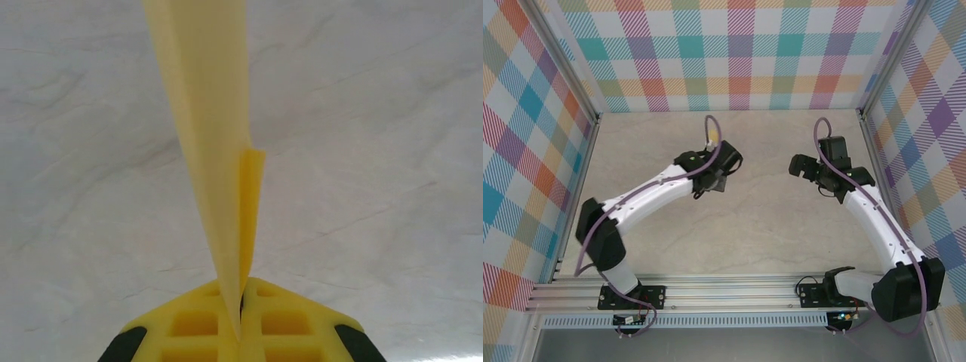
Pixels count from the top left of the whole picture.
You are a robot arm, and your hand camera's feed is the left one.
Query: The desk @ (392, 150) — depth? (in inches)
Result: 9.9 inches.
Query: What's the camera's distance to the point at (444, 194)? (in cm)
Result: 23.9 centimeters.
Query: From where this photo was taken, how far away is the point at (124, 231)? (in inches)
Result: 11.3 inches.
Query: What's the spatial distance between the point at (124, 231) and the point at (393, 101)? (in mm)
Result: 274 millimeters.
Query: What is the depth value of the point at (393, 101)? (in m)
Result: 0.255 meters.
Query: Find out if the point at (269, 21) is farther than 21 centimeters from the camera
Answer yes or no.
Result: Yes.
